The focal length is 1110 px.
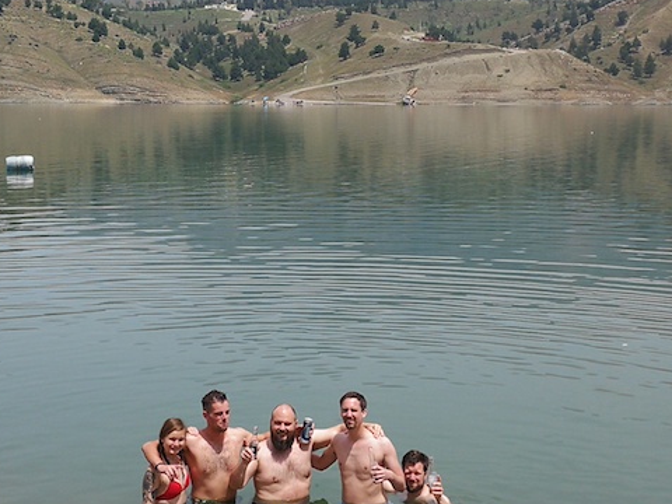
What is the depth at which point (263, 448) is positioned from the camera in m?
19.1

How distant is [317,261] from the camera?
42.0 meters

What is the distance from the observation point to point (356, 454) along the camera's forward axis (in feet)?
62.5

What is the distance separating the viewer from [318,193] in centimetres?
6481

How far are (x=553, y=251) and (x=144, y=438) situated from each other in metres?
25.6

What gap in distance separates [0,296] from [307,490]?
64.3 feet

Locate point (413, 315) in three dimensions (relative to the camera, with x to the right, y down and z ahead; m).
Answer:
(2.31, 1.90, 33.23)

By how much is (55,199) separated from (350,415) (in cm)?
4656

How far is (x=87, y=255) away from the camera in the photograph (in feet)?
142

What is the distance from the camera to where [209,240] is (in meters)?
47.1

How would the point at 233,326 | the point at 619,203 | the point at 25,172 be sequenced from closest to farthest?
the point at 233,326 < the point at 619,203 < the point at 25,172

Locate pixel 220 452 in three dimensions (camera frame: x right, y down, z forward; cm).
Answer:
(-199, 346, 1916)

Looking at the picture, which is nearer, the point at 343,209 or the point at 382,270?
the point at 382,270

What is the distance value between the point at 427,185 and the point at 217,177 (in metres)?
15.1

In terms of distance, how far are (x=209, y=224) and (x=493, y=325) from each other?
883 inches

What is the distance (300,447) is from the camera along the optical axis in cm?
1910

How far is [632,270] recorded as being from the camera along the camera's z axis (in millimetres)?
40770

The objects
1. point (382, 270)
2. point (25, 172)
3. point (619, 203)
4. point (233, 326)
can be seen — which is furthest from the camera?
point (25, 172)

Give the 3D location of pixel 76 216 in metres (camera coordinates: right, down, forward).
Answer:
(-12.90, -1.77, 54.74)

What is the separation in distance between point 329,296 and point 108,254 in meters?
11.9

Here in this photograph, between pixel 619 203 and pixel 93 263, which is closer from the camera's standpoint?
pixel 93 263

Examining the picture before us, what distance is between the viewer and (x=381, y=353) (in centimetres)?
2913
